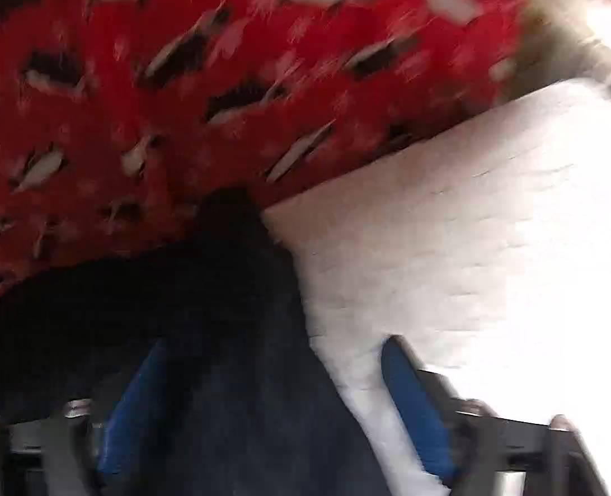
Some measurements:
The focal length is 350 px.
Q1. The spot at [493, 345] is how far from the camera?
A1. It's roughly 14.0 centimetres from the lens.

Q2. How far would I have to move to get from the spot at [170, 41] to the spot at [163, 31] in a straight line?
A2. I'd say 0.6 centimetres.

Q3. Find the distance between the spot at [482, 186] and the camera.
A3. Maybe 19.2 centimetres.

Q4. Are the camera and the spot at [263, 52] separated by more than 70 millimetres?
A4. Yes

